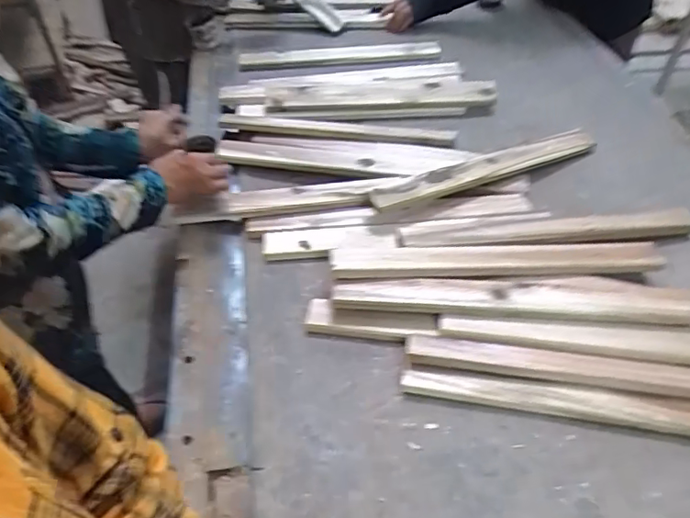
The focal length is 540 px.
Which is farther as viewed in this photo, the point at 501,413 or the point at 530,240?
the point at 530,240

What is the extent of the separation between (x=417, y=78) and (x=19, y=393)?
1.037m

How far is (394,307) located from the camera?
70.3cm

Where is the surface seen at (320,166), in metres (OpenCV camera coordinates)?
(-0.042, -0.156, 0.921)

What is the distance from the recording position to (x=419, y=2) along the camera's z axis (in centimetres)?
129.9

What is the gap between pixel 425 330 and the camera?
2.279 ft

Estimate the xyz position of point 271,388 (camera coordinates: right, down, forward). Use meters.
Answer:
(-0.091, 0.159, 0.666)

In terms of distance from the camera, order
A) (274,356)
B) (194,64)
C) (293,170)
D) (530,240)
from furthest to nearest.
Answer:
(194,64) → (293,170) → (530,240) → (274,356)

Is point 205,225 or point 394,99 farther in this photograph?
point 394,99

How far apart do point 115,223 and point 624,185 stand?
805 mm

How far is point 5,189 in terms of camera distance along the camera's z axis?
0.595 meters

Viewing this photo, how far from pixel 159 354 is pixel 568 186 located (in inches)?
51.08

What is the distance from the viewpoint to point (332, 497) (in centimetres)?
57.2

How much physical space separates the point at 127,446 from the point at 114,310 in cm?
144.4

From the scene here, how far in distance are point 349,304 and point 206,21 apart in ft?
2.790

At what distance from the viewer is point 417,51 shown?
1246 mm

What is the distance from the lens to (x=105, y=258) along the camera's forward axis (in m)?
1.777

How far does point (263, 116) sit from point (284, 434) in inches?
24.93

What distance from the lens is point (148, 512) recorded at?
349 millimetres

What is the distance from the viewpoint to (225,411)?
0.645 metres

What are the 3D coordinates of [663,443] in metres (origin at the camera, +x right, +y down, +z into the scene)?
(0.349, 0.202, 0.603)

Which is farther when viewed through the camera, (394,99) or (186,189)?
(394,99)

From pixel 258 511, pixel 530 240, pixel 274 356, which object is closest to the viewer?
pixel 258 511
